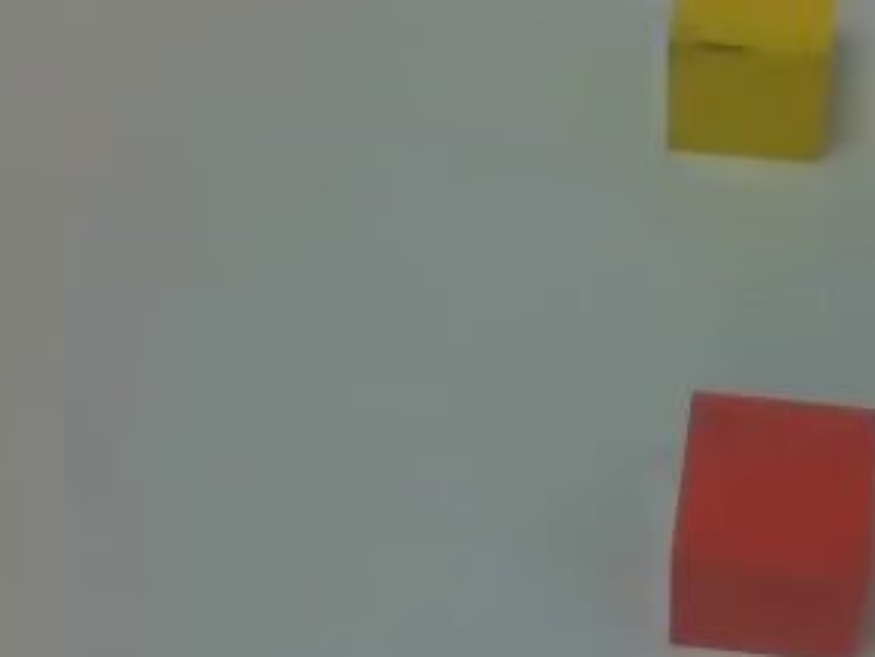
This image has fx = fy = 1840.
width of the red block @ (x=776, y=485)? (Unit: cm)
4.0 cm

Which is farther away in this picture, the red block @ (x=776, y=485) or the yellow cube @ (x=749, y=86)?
the yellow cube

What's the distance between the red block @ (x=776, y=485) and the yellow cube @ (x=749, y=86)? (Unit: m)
0.130 m

